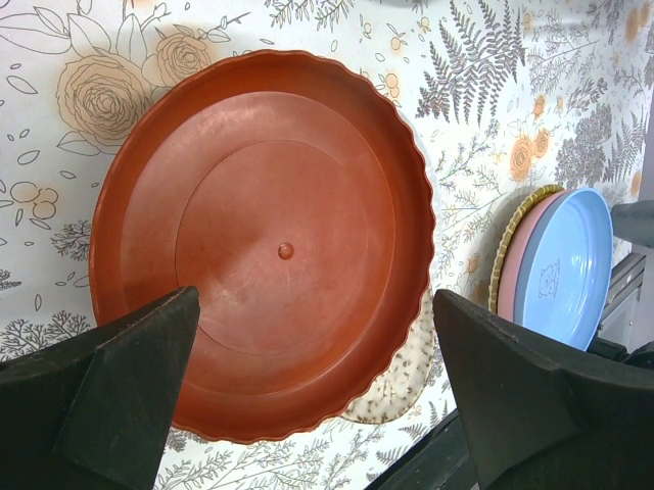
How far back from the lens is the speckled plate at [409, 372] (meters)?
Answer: 0.263 meters.
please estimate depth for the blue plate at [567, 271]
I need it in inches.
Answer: 17.1 inches.
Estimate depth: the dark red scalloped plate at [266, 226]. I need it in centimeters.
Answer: 18.9 centimeters.
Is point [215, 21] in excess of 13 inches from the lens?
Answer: Nope.
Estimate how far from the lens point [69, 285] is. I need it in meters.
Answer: 0.180 meters.
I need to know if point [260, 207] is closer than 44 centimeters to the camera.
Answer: Yep.
